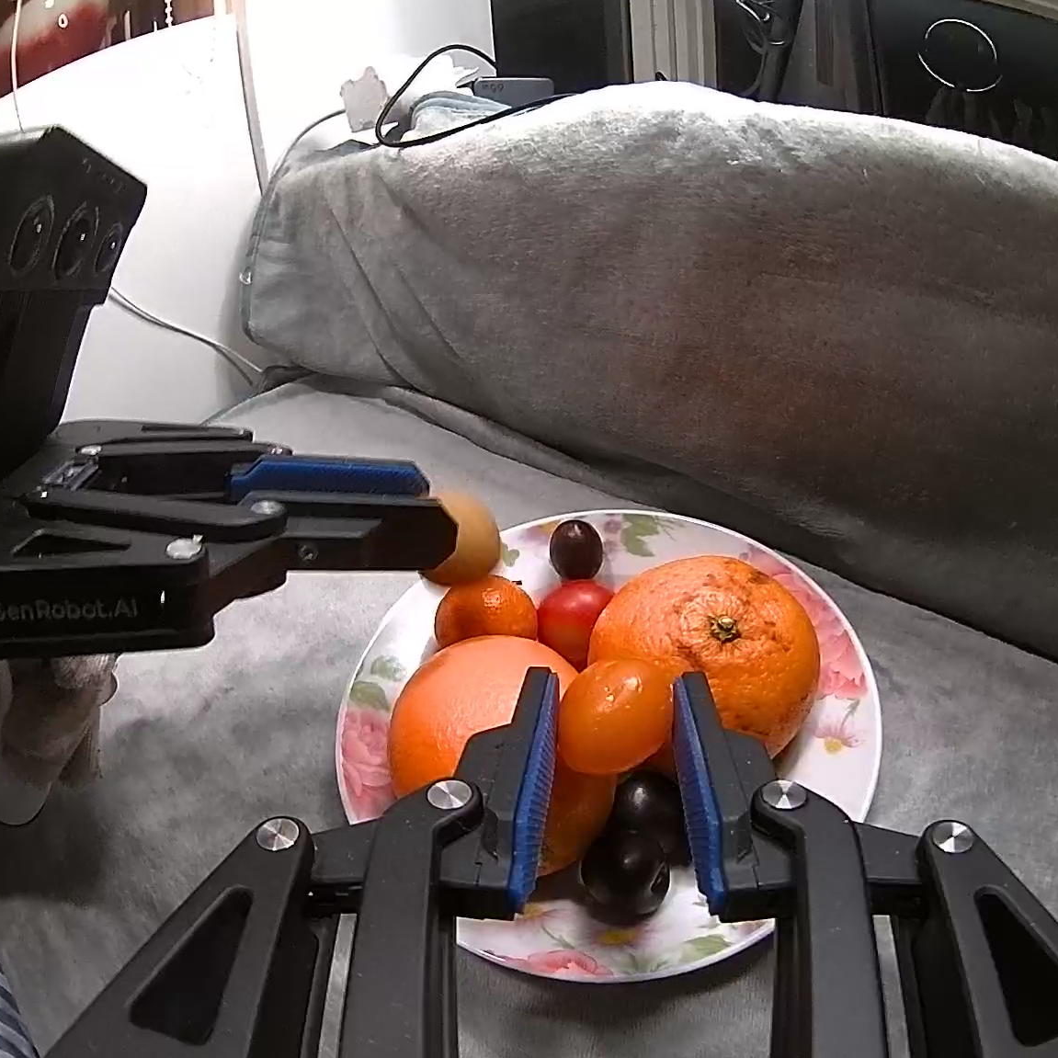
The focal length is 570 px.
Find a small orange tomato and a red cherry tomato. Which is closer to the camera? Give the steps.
Small orange tomato: at (618, 703), depth: about 11.3 cm
Red cherry tomato: at (572, 608), depth: about 20.1 cm
Depths: 11.3 < 20.1
Closer to the camera: small orange tomato
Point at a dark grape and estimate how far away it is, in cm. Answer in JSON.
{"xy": [623, 870], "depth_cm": 12.7}
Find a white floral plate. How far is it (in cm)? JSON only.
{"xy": [833, 757], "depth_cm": 15.6}
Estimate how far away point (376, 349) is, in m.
0.383
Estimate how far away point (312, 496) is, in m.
0.120
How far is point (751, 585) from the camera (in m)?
0.165
